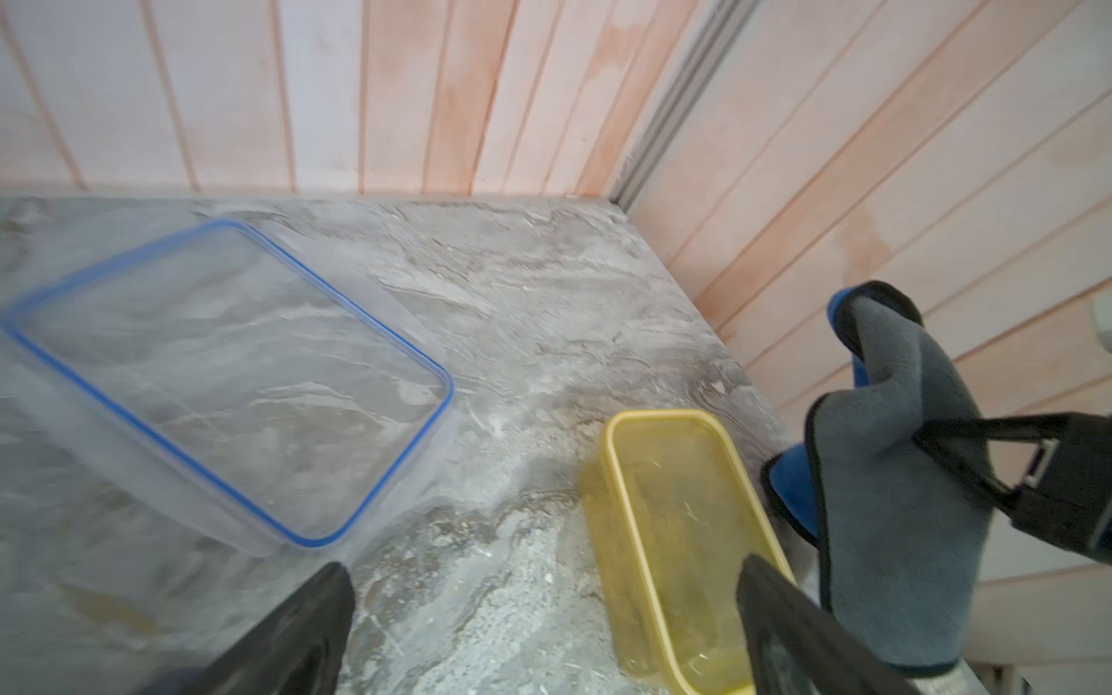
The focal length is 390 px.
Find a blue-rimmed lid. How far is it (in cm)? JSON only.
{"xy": [206, 341], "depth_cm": 26.6}
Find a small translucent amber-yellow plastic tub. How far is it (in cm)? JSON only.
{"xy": [689, 633], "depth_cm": 29.4}
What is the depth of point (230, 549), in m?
0.21
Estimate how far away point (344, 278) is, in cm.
33.9
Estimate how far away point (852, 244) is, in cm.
45.2
